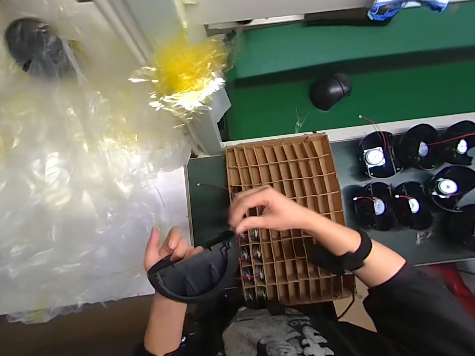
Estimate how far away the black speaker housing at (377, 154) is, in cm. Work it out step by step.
Edge pixels: (373, 131), (386, 178)
Physical size: about 14.1 cm
Size in pixels = sqrt((386 - 373)^2 + (178 - 131)^2) = 49 px
Focal length: about 220 px
Depth = focal length * physical size / size in pixels = 220 * 14.1 / 49 = 63.3 cm
